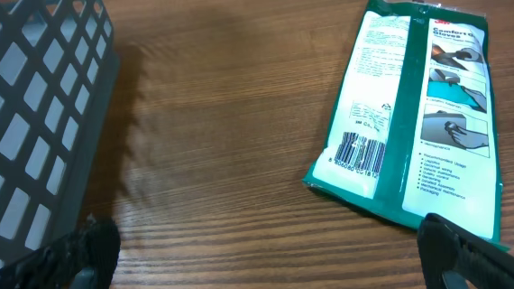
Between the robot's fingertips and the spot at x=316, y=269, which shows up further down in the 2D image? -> the spot at x=316, y=269
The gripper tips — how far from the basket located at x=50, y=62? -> 209 mm
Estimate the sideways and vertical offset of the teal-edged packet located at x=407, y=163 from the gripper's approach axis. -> 106 mm right, 52 mm down
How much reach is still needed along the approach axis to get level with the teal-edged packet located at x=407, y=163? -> 121 mm
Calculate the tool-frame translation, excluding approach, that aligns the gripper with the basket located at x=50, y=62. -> 158 mm left, 22 mm up
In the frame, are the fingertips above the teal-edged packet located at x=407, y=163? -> no
